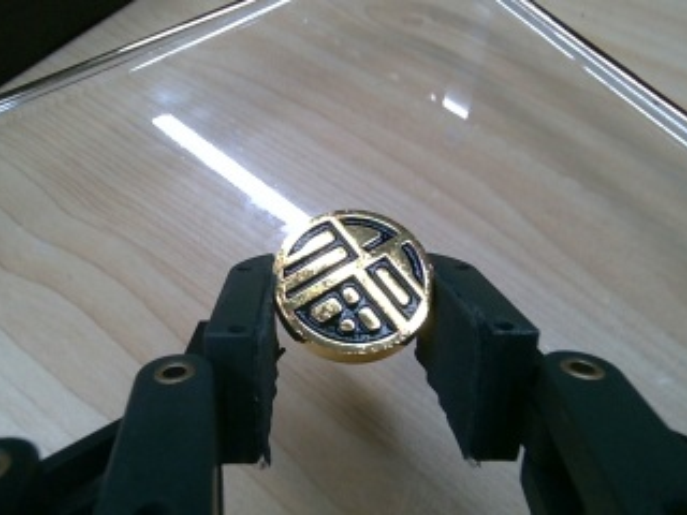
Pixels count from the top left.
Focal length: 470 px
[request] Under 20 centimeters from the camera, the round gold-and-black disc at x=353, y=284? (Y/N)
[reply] Y
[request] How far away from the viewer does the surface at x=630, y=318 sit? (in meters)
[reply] The camera is separated from the surface at x=630, y=318 by 0.150 meters.
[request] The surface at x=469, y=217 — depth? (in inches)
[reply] Looking through the camera, the surface at x=469, y=217 is about 6.5 inches away.
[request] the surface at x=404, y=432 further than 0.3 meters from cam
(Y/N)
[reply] N
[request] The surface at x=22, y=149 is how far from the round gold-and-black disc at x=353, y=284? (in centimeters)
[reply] The segment joining the round gold-and-black disc at x=353, y=284 and the surface at x=22, y=149 has a length of 16.1 centimeters.
